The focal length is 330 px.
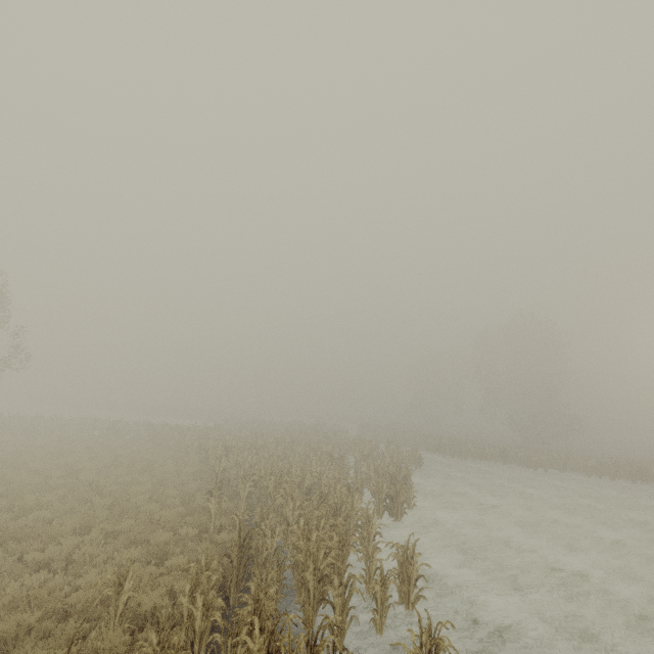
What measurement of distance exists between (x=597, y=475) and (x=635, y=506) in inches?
353

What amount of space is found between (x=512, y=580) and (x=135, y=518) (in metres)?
13.0

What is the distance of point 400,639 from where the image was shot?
727 cm

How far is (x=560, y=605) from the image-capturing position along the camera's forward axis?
9234mm

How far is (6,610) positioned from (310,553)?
622cm

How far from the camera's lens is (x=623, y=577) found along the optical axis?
440 inches

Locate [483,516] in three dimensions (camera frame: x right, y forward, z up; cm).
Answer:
(784, 1634, -947)

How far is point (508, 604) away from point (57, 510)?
49.5 feet

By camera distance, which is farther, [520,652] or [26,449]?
[26,449]

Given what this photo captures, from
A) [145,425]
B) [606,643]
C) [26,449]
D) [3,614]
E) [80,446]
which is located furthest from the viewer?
[145,425]

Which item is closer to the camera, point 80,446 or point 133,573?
point 133,573

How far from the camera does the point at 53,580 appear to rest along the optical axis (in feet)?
24.7

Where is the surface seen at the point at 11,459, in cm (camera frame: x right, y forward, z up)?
(-1746, 1811, -733)

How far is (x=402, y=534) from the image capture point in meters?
13.2

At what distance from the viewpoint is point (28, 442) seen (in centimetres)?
2297

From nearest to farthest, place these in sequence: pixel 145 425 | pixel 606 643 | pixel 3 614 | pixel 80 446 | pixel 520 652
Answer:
1. pixel 3 614
2. pixel 520 652
3. pixel 606 643
4. pixel 80 446
5. pixel 145 425
